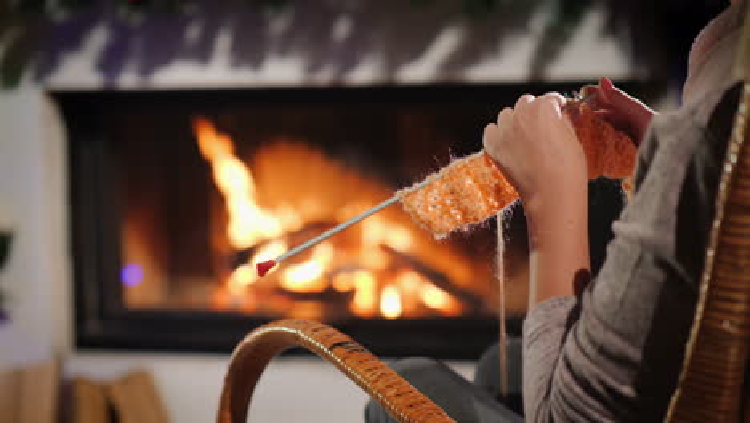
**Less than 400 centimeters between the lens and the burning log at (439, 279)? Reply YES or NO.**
YES

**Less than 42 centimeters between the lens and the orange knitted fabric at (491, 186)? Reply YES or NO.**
NO

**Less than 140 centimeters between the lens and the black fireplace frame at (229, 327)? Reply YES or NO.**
NO

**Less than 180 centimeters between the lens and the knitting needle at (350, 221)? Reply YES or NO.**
YES

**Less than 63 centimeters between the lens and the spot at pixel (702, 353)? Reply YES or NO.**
NO

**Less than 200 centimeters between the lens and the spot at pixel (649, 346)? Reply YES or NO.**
YES

